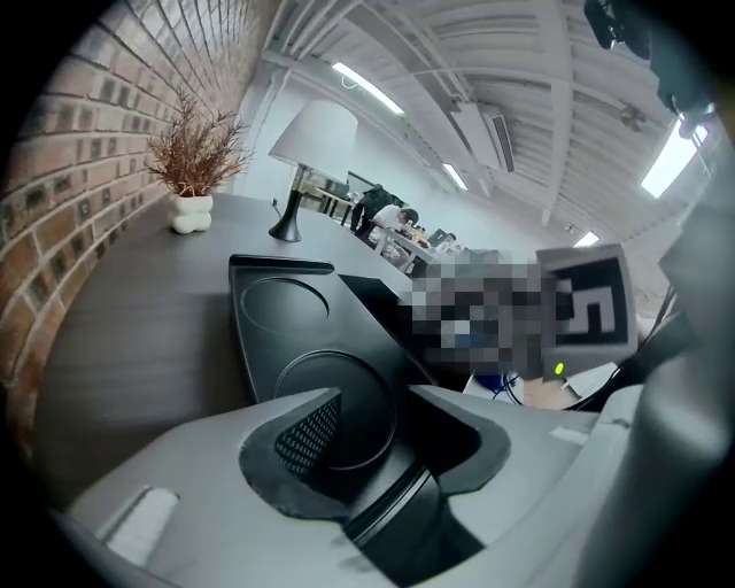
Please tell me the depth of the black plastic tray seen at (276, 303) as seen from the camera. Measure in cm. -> From the viewpoint of this photo, the black plastic tray seen at (276, 303) is 15.1 centimeters away.
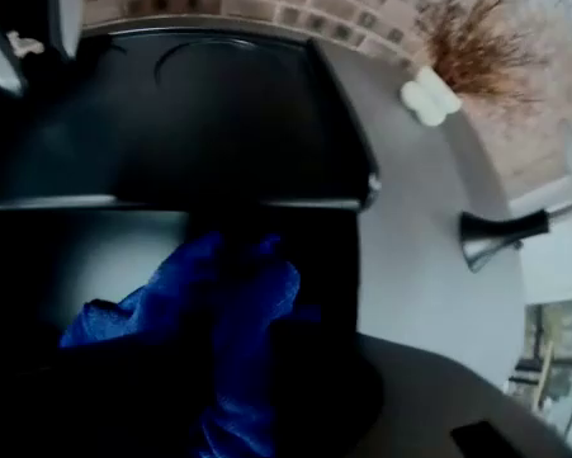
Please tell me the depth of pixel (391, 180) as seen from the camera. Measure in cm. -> From the viewpoint of this photo, pixel (391, 180) is 28.4 centimeters away.
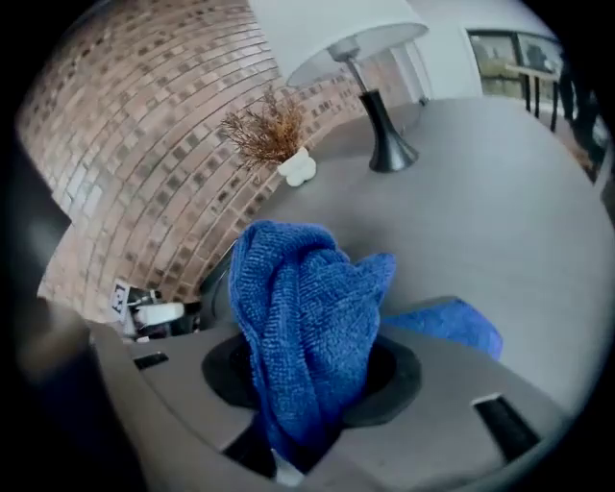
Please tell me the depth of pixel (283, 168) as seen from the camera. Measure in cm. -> From the viewpoint of this photo, pixel (283, 168) is 36.5 centimeters away.
